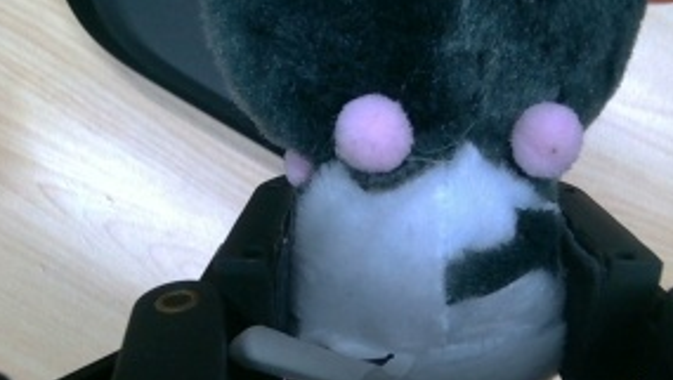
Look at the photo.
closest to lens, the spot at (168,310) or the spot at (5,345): The spot at (168,310)
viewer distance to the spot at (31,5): 0.31 m
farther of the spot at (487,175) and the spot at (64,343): The spot at (64,343)
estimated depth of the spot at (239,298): 0.08 m
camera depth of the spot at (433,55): 0.07 m
